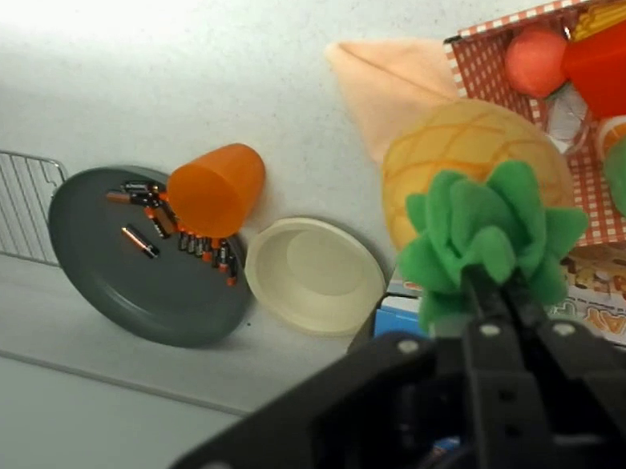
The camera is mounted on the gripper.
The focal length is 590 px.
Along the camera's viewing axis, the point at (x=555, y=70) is 407 mm out.
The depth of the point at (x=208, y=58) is 576 mm.
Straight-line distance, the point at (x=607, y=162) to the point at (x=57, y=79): 553 mm.
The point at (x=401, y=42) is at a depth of 492 mm.
